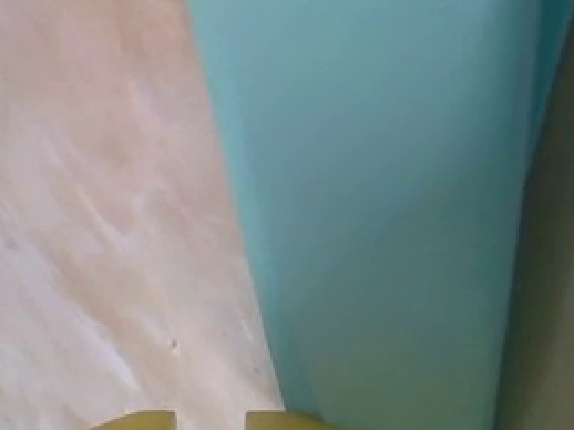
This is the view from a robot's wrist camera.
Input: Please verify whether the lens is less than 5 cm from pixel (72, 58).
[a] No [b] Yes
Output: a
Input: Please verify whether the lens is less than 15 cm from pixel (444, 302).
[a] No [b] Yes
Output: b
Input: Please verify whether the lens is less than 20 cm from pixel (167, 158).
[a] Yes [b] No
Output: a
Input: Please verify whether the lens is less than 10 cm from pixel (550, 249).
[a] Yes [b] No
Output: a
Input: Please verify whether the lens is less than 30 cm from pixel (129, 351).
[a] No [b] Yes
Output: b
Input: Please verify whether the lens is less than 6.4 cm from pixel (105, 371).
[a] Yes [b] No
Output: b
